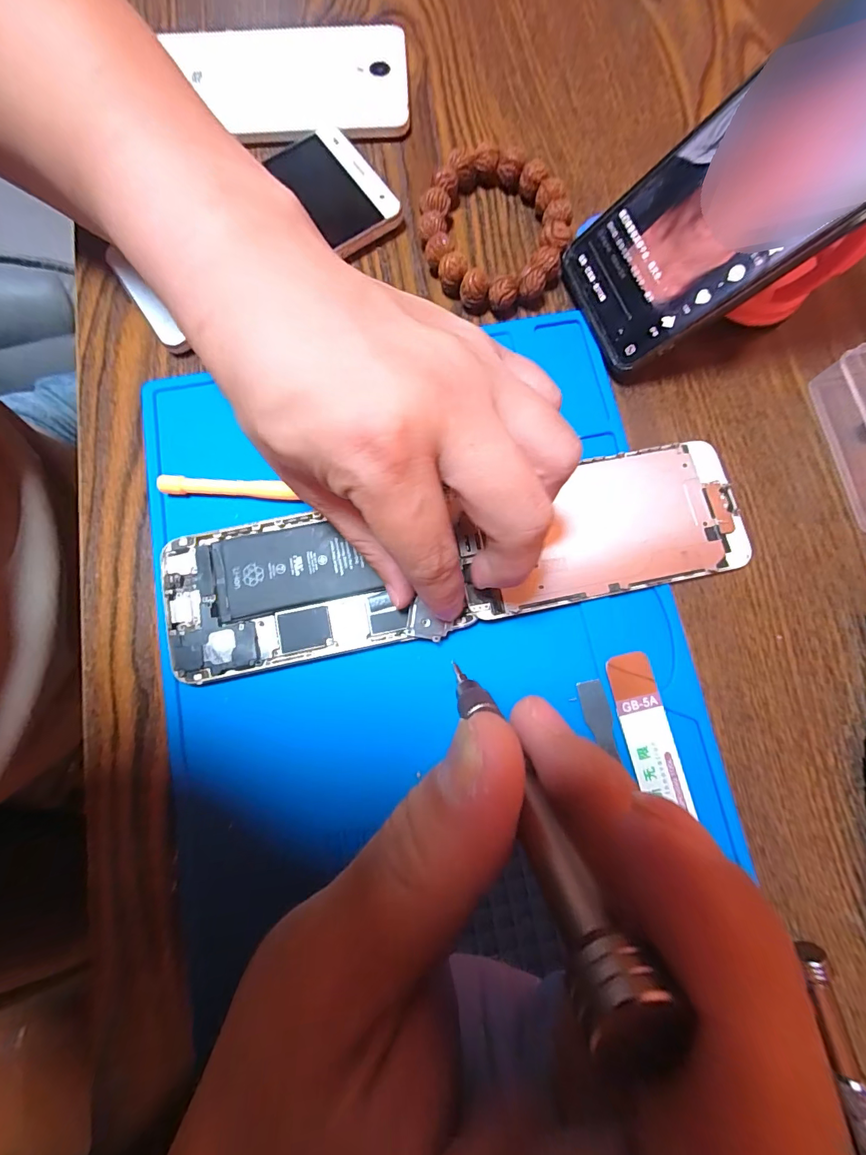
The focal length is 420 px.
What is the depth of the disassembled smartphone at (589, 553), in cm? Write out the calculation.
Edge pixels: (163, 617), (739, 509)
Physical span across the view ≈ 26.2 cm
Apparent span = sqrt((739 - 163)^2 + (617 - 509)^2) = 586 px
Distance from the camera = focal length * physical span / apparent span = 420 * 26.2 / 586 = 18.8 cm
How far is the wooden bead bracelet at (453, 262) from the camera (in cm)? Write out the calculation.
Edge pixels: (495, 146), (495, 318)
Physical span across the view ≈ 9.0 cm
Apparent span = 318 - 146 = 172 px
Distance from the camera = focal length * physical span / apparent span = 420 * 9.0 / 172 = 22.0 cm
